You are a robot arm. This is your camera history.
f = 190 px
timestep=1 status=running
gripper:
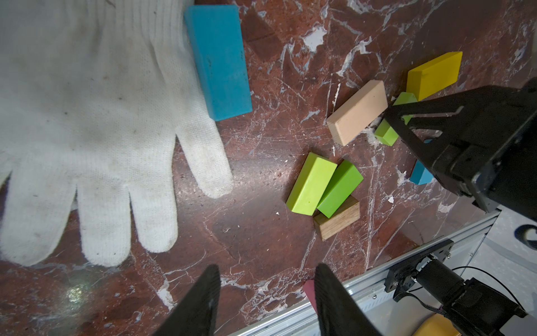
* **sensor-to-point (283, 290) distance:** 271 mm
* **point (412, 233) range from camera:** 361 mm
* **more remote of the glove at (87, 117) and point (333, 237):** point (333, 237)
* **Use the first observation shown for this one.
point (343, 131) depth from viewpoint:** 180 mm
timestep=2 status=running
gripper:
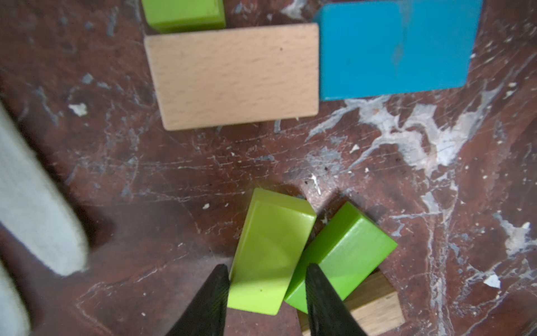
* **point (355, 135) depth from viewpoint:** 93 mm
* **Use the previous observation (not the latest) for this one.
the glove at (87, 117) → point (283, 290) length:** 283 mm
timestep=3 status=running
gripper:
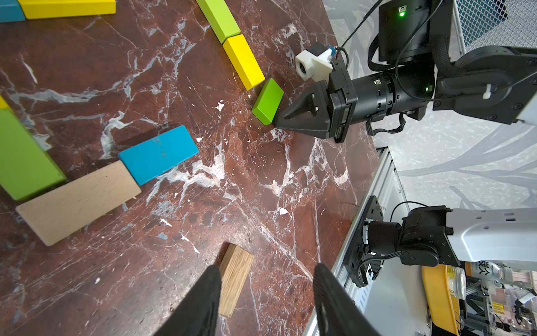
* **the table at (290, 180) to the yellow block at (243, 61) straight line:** 171 mm
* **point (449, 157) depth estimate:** 526 mm
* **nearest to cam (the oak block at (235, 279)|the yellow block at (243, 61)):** the oak block
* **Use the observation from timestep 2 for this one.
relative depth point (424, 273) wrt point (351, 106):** 37 mm
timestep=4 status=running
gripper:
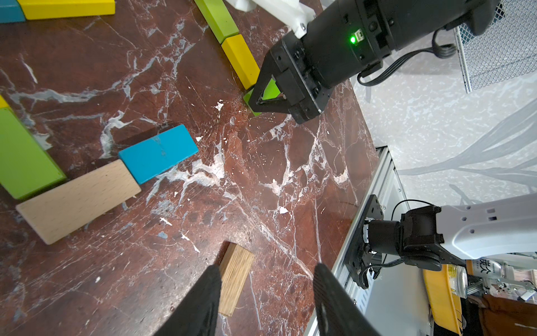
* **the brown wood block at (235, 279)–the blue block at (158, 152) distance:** 142 mm
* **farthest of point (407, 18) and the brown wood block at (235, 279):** the brown wood block at (235, 279)
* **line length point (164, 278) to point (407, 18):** 266 mm
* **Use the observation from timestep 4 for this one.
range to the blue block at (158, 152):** 169 mm
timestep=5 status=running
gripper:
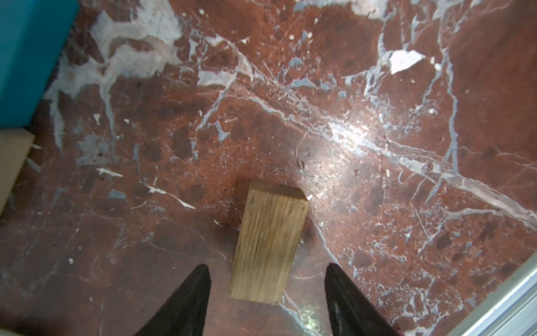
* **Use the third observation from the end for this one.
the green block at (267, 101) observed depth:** 266 mm
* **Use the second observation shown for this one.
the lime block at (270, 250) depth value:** 90 mm
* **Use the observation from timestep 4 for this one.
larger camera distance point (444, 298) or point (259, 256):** point (444, 298)
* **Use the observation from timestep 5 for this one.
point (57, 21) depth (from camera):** 75 mm
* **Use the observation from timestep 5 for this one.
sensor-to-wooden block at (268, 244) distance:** 95 mm
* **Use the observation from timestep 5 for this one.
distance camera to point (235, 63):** 88 mm
